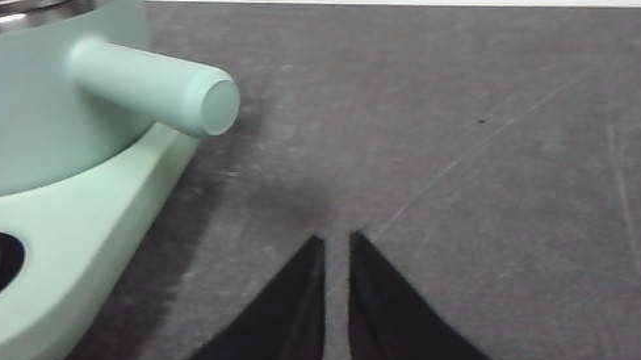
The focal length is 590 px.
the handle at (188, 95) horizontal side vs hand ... Left.
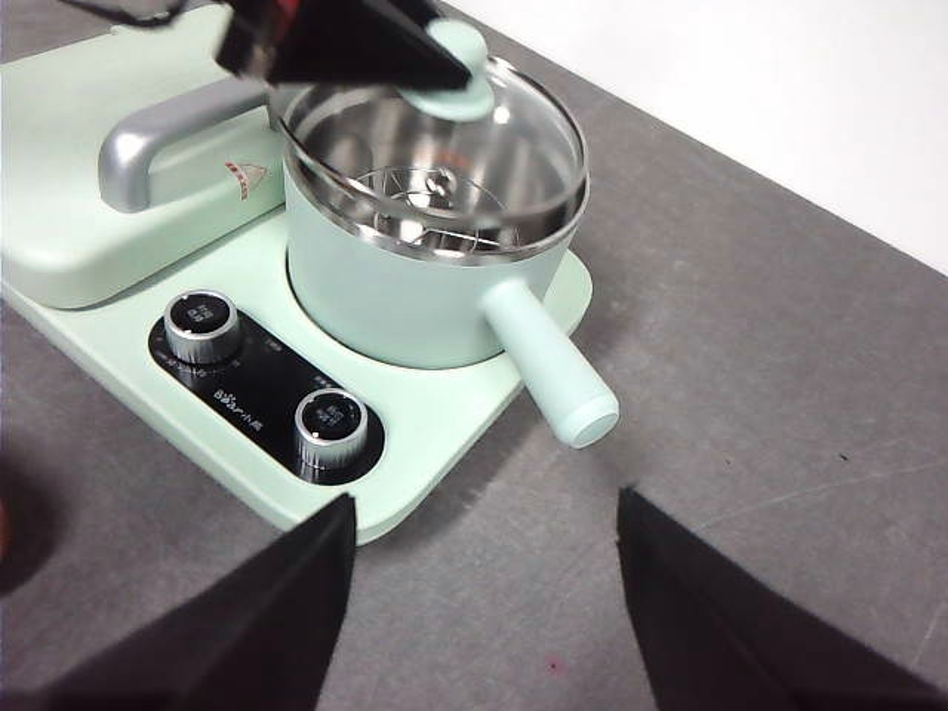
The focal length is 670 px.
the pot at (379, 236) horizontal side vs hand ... Left.
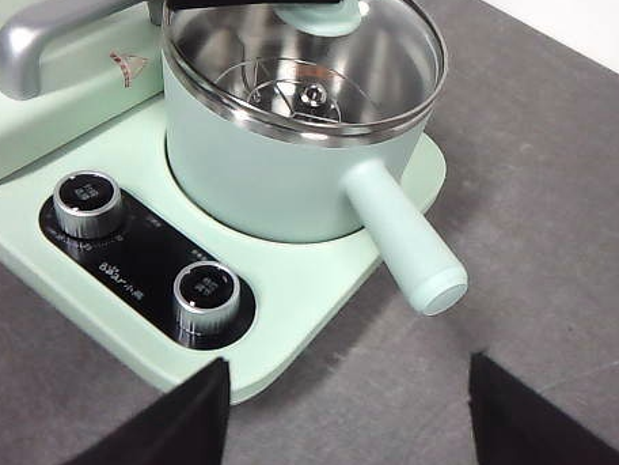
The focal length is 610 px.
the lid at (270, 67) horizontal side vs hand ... Left.
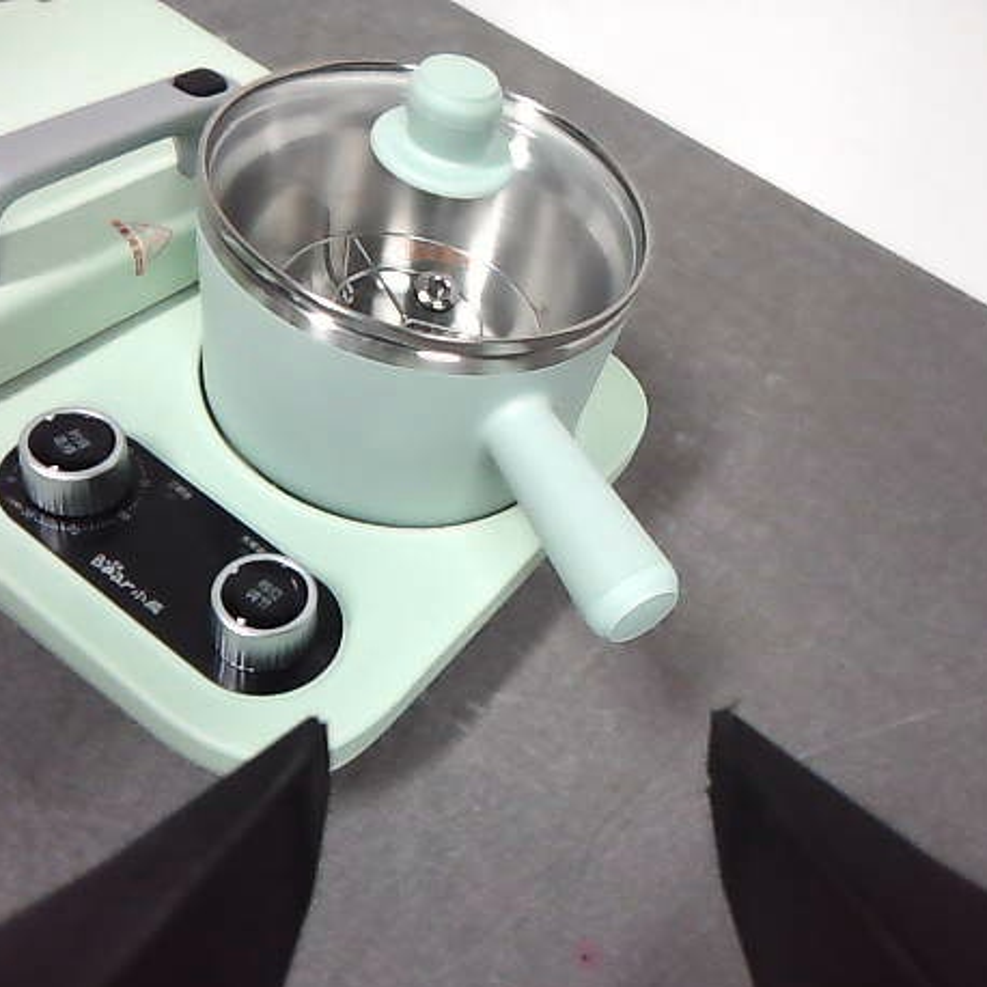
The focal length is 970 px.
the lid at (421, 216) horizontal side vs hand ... Left.
